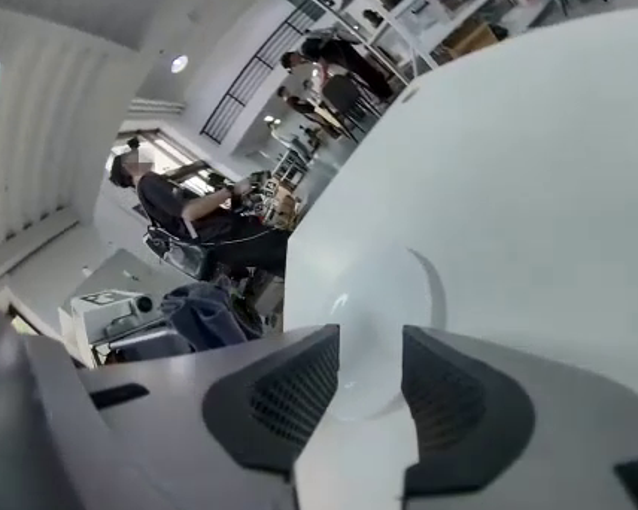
In camera coordinates, the surface at (400, 222) has a depth of 24 cm.
In camera coordinates, the surface at (461, 293) has a depth of 14 cm.
In camera coordinates, the surface at (467, 264) has a depth of 14 cm.
